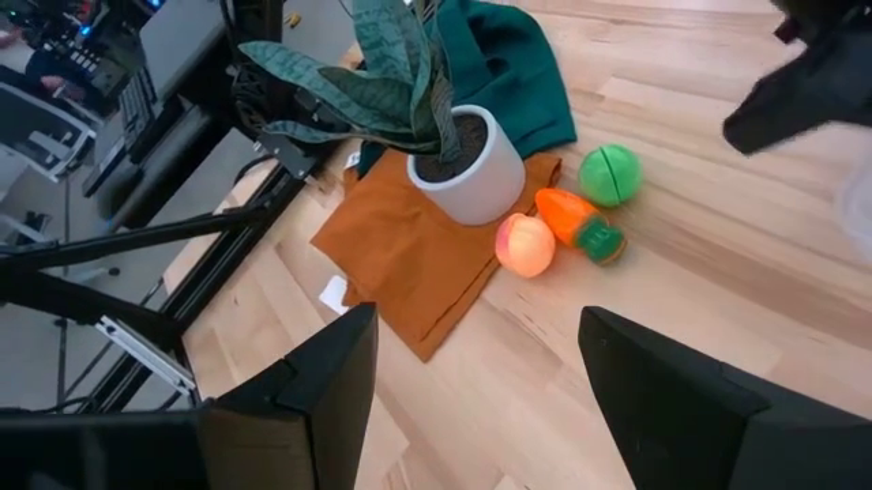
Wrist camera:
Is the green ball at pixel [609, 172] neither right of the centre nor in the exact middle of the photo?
no
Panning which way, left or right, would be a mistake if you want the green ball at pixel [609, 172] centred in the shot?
left
